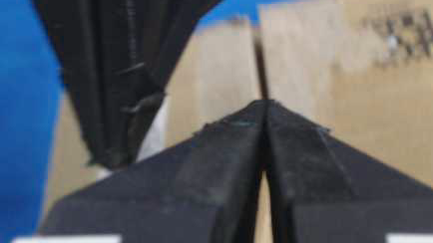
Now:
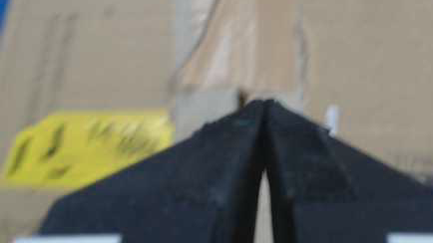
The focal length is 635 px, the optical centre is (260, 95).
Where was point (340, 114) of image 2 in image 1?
out of view
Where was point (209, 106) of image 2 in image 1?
out of view
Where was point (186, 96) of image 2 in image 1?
out of view
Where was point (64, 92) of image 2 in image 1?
out of view
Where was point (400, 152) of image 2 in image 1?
out of view
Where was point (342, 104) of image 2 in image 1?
out of view
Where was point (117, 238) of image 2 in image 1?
on the gripper
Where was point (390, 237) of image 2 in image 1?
on the gripper
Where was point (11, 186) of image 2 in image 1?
out of view
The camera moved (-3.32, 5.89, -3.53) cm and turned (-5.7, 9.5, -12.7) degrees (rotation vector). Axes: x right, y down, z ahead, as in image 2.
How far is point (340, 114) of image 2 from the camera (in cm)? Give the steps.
In image 1: out of view, so can't triangulate
Estimated depth: about 25.1 cm
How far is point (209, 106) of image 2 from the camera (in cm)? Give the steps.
In image 1: out of view, so can't triangulate
Estimated depth: about 24.9 cm
